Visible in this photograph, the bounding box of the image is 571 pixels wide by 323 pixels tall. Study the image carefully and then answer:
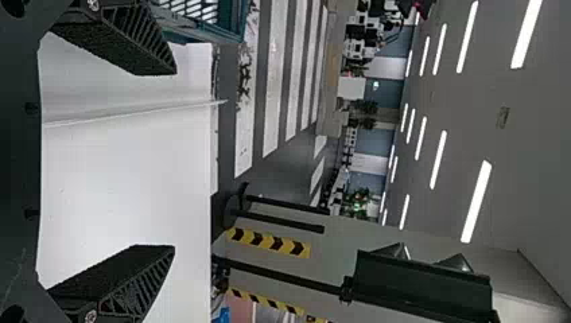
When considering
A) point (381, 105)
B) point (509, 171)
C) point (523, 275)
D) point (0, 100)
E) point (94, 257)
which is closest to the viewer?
point (0, 100)

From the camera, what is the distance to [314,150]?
22.625ft

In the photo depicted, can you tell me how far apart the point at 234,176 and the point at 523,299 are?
247.4cm

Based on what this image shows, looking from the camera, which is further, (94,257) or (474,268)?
(474,268)

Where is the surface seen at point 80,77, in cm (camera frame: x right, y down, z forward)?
(-25.8, -10.4, 36.4)

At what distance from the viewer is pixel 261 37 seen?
2830 mm

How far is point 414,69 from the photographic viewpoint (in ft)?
39.841

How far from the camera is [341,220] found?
316.3 centimetres

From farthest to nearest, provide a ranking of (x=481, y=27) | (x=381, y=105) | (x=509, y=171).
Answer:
(x=381, y=105) > (x=481, y=27) > (x=509, y=171)

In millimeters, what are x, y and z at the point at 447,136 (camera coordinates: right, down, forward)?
(3253, -474, 5832)

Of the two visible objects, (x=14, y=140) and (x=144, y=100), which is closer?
(x=14, y=140)

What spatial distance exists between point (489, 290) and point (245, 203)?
2.159 meters

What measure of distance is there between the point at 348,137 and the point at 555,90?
43.160 ft

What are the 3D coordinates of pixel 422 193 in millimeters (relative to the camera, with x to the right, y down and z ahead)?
(3329, 806, 7099)

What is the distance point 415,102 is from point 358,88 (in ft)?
9.764

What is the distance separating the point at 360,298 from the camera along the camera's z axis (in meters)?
1.642

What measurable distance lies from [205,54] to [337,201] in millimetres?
10357

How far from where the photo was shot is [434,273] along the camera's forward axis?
1633 millimetres

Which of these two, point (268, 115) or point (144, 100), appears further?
point (268, 115)

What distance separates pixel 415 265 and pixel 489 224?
2453 mm

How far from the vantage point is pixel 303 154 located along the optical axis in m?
5.765

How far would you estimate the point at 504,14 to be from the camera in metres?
4.041

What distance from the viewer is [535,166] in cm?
276.2
